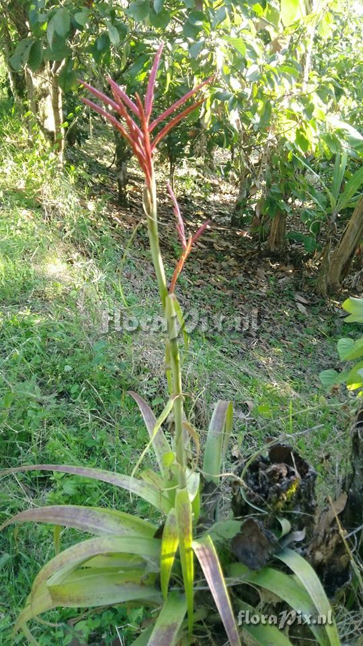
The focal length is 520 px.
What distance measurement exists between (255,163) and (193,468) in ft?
14.3

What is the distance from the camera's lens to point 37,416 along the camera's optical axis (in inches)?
89.1

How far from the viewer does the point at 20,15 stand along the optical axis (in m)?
4.22

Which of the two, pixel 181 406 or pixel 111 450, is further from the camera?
pixel 111 450

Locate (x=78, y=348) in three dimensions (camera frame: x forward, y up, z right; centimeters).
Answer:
(276, -14, -54)

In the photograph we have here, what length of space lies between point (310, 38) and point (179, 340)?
2.46 meters

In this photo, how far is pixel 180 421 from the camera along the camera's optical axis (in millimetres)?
1226

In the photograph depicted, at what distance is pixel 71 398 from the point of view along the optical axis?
2.49 metres

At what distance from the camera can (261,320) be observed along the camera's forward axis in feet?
14.4

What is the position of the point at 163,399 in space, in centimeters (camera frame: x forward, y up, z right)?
(260, -38, -9)

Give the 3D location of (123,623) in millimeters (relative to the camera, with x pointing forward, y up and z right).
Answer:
(1626, -933, -181)

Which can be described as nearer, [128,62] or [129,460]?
[129,460]

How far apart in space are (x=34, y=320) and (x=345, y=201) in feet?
9.51

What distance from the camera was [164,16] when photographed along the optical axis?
2.42 m

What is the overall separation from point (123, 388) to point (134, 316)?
28.5 inches

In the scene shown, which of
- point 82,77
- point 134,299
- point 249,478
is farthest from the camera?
point 82,77

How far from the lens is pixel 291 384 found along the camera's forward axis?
335 cm

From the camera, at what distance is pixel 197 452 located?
1.36m

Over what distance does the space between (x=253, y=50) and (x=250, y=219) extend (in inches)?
113

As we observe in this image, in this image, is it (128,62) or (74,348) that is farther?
(128,62)

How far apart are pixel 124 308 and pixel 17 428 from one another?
1.24 m

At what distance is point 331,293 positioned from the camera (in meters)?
5.09

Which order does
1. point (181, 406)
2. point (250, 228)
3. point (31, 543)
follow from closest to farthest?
point (181, 406), point (31, 543), point (250, 228)
